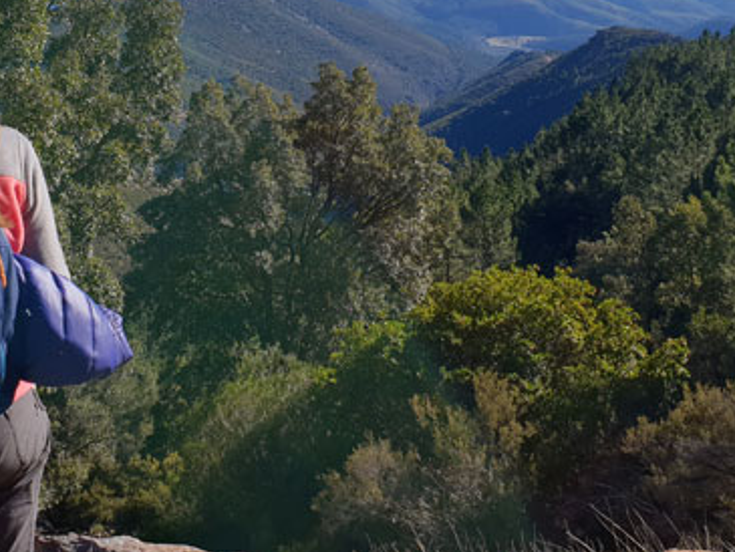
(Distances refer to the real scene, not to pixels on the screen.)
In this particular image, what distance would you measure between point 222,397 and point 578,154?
132 ft

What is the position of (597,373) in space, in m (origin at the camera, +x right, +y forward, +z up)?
(4.35, 15.90, -1.81)

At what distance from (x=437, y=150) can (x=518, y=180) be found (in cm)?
3340

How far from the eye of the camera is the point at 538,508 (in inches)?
533

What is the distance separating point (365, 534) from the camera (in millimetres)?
12682

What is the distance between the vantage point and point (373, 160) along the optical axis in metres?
18.9

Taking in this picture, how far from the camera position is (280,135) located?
19047 mm

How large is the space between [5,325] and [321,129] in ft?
58.5

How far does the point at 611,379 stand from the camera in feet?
52.5

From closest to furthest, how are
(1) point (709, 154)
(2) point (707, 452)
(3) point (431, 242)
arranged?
(2) point (707, 452)
(3) point (431, 242)
(1) point (709, 154)

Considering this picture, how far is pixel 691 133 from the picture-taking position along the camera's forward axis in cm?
4369

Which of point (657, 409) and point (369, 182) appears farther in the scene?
point (369, 182)

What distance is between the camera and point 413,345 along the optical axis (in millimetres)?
16036

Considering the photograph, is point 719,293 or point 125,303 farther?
point 719,293

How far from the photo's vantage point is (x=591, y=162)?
50.3 metres

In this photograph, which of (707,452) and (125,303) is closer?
(707,452)

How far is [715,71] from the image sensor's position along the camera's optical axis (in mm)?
61302

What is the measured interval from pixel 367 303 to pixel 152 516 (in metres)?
7.15

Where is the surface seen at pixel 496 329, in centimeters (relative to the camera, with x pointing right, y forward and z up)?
(248, 1595, -100)

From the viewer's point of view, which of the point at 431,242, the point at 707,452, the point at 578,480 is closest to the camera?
the point at 707,452

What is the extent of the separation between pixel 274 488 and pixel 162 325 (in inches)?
225

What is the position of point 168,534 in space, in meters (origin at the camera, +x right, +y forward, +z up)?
(-3.99, 16.09, -5.10)

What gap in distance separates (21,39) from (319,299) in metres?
9.81
